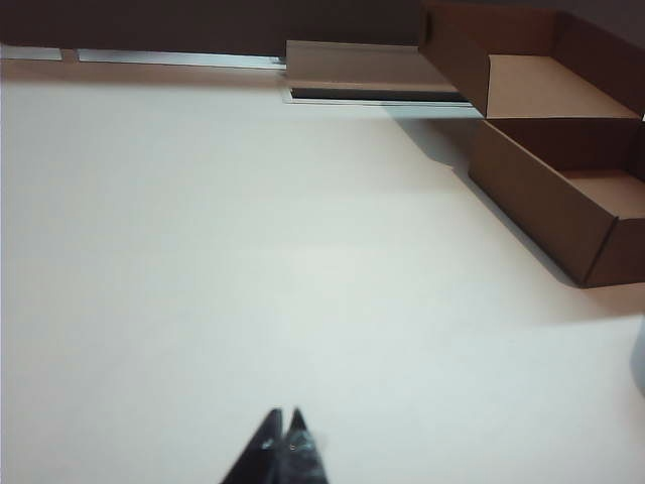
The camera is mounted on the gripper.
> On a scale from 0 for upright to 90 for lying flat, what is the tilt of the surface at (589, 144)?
about 2°
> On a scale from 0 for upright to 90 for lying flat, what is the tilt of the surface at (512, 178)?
about 1°
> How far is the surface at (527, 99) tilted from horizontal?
about 4°
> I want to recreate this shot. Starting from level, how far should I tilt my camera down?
about 36°
